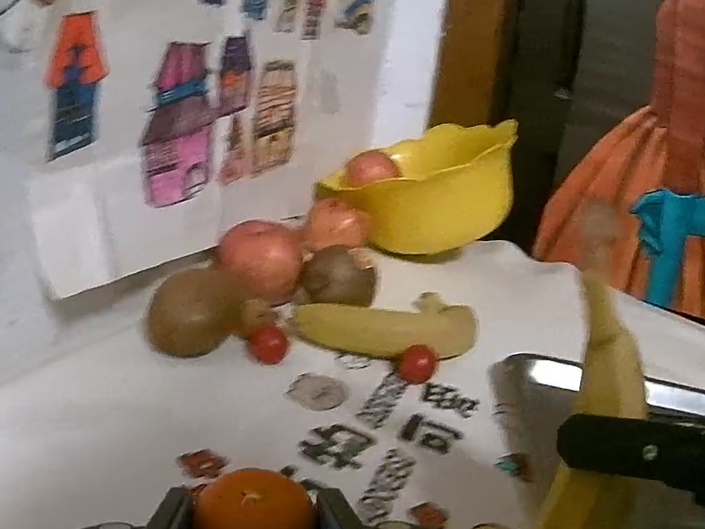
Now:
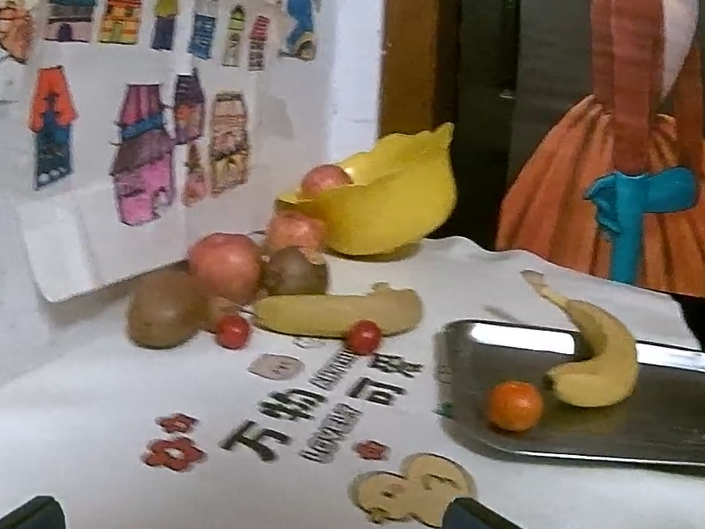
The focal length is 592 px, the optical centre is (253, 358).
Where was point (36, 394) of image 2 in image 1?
[33, 408]
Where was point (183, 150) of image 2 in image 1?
[225, 123]
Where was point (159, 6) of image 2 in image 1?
out of view
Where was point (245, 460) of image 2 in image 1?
hidden
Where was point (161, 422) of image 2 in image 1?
[184, 461]
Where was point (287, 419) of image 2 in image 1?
[331, 466]
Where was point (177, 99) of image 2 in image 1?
[223, 64]
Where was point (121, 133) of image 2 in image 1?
[156, 97]
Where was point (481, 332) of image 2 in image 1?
[544, 371]
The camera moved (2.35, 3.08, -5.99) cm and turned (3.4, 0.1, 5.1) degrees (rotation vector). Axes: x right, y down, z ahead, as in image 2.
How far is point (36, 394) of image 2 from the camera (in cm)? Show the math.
In image 1: (33, 408)
Lens distortion: too large to triangulate
Depth by eye: about 34.6 cm
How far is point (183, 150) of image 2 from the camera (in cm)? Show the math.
In image 1: (225, 123)
Lens distortion: too large to triangulate
Depth by eye: about 47.8 cm
